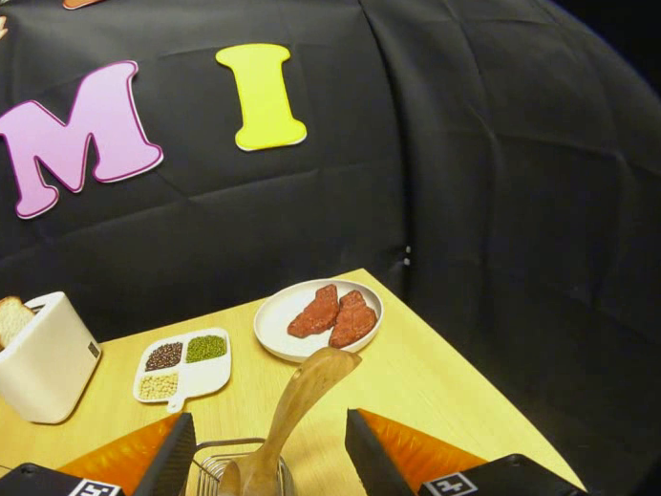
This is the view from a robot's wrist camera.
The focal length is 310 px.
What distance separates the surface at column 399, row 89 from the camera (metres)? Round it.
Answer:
approx. 0.75 metres
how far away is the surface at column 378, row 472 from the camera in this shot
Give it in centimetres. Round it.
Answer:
approx. 8 centimetres
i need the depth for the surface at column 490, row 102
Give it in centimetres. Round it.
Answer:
approx. 58 centimetres
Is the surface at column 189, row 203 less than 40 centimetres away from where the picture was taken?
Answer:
no
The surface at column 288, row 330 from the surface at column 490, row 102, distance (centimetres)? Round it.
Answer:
approx. 73 centimetres
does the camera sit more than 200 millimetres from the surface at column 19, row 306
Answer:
yes
